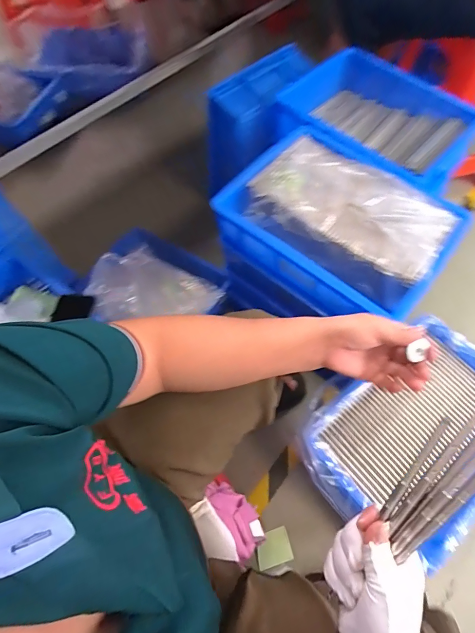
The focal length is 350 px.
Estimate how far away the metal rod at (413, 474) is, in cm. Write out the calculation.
Opposite edges: (448, 419), (381, 518)
Actual span: about 11.1 cm
Span in the image = sqrt((448 - 381)^2 + (518 - 419)^2) = 120 px
Depth = focal length * actual span / span in the image = 350 * 11.1 / 120 = 32.4 cm
